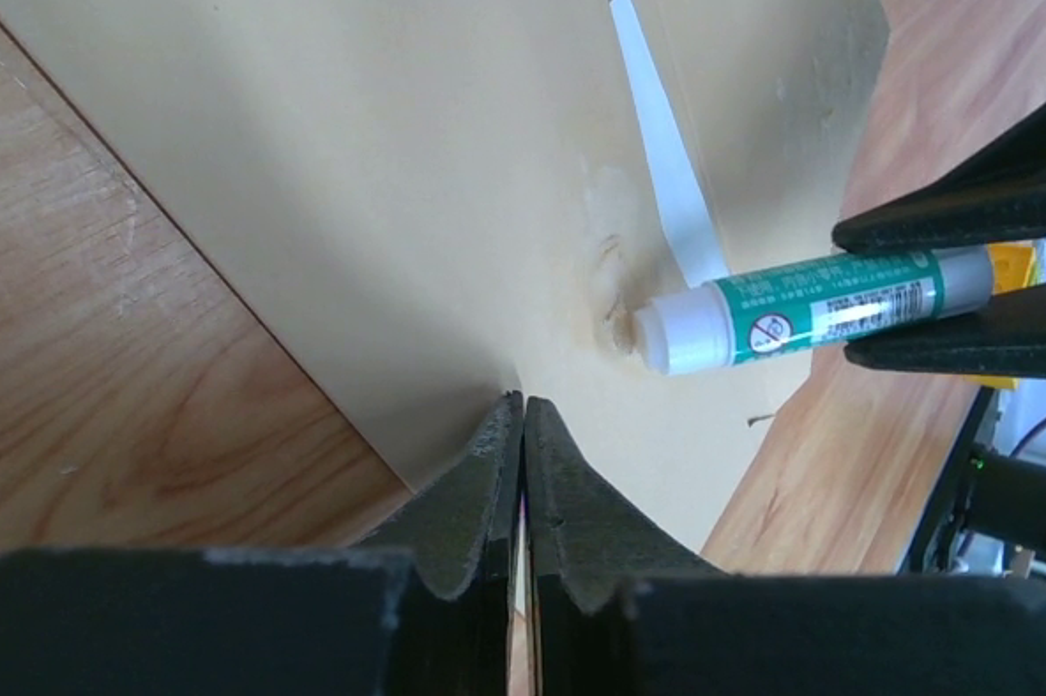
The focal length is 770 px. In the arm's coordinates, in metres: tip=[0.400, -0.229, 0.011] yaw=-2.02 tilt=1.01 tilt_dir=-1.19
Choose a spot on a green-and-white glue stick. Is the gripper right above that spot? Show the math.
Green-and-white glue stick: pixel (808, 304)
Spot straight below the gripper: (502, 408)
Error right in the picture ≈ 0.050 m
Error up in the picture ≈ 0.020 m
Picture right, in the arm's axes = (cos(yaw), sin(yaw)) = (cos(-2.02), sin(-2.02)) = (-0.434, -0.901)
Picture up, in the arm's axes = (-sin(yaw), cos(yaw)) = (0.901, -0.434)
Move = error right · picture right + error up · picture up = 0.050 · (-0.434, -0.901) + 0.020 · (0.901, -0.434) = (-0.004, -0.054) m
Goal = tip + move = (0.400, -0.229) + (-0.004, -0.054) = (0.396, -0.283) m
Length of the move = √((-0.004)² + (-0.054)²) = 0.054 m
Lined up (within 0.02 m)? 0.054 ≥ 0.02, so no
